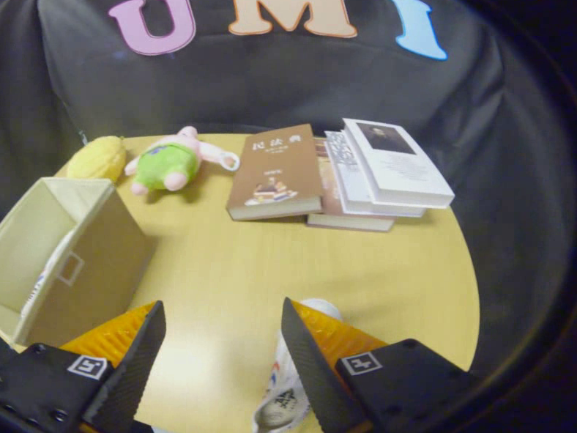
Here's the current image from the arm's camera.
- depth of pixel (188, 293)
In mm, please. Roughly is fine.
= 330
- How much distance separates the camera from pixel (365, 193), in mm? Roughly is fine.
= 405
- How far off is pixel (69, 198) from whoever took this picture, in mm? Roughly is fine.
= 277
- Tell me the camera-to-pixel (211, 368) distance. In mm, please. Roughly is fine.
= 260
